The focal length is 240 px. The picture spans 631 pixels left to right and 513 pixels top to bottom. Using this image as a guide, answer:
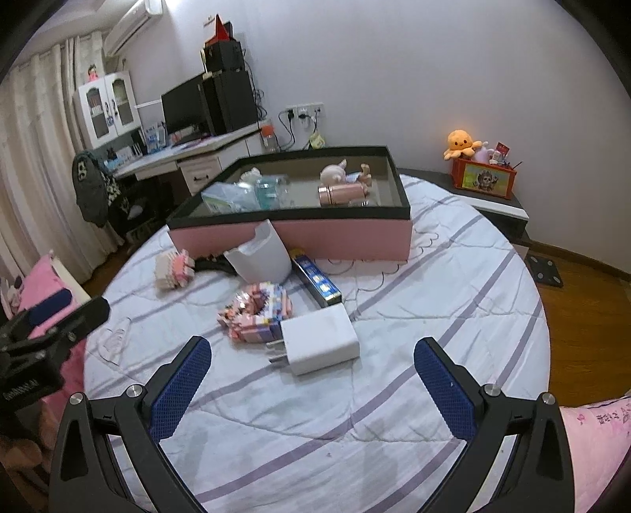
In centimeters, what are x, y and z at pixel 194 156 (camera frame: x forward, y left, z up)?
(106.8, 60.9, 59.8)

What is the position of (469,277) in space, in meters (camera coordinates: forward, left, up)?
(0.201, -0.155, -0.006)

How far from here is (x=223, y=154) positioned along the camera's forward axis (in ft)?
3.492

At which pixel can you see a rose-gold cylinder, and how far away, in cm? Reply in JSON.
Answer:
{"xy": [343, 194], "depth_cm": 26.4}

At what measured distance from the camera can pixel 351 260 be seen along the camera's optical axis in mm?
247

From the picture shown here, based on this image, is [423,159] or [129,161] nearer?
[423,159]

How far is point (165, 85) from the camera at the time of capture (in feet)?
4.275

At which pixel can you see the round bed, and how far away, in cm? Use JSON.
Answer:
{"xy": [454, 308], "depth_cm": 17.9}

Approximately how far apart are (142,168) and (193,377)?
5.717 feet

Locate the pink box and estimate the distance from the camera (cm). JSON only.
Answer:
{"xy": [292, 233], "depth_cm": 23.8}

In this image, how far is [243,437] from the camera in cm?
12.8

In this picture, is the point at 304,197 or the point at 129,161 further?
the point at 129,161

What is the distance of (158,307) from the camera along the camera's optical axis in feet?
0.755

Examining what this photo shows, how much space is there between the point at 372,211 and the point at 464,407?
0.181m

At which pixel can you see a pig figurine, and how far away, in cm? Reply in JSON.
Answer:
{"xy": [335, 174], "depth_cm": 33.4}

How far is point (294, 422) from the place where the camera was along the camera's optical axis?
0.444 feet

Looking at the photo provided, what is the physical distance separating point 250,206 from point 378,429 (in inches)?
10.06

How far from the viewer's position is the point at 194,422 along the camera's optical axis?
13.6cm

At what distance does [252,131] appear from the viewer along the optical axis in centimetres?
123.5

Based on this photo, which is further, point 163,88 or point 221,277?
point 163,88

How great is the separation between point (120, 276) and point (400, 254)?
15.22 inches

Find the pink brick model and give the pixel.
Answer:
[256, 314]
